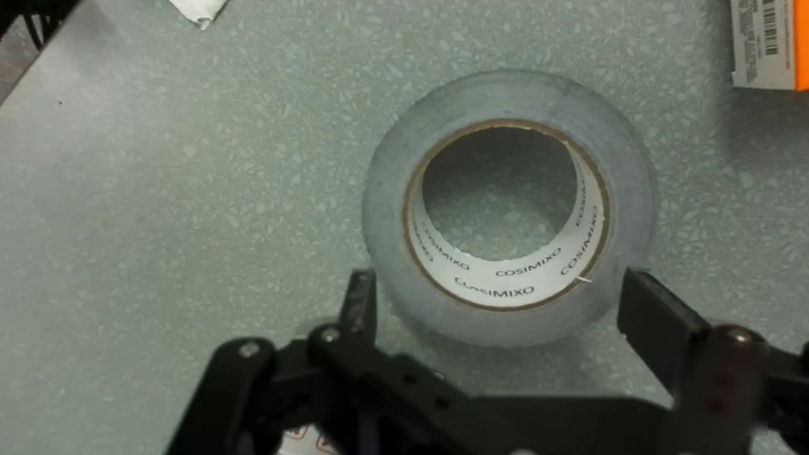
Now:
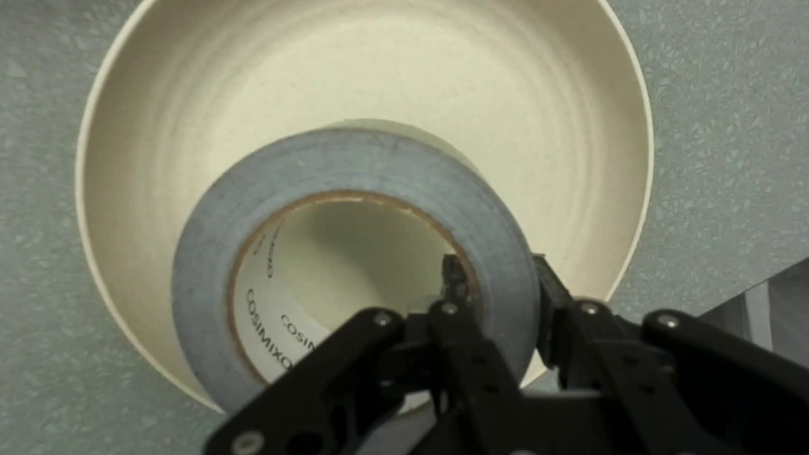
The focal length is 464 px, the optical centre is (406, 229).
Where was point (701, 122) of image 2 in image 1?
out of view
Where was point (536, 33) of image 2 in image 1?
out of view
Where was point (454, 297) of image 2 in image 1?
on the gripper
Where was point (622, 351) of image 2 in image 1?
on the gripper
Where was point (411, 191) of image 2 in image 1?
moved
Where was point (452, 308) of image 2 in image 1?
on the gripper
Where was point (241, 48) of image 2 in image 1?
out of view
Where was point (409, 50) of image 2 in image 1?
out of view
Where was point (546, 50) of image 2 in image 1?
out of view
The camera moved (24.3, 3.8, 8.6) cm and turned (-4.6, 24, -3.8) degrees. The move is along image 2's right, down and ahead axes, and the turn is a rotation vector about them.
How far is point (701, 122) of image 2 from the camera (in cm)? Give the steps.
Match in image 1: out of view, so can't triangulate
Estimated depth ≈ 26.4 cm
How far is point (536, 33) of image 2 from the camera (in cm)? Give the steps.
Match in image 1: out of view, so can't triangulate
Estimated depth ≈ 20.7 cm
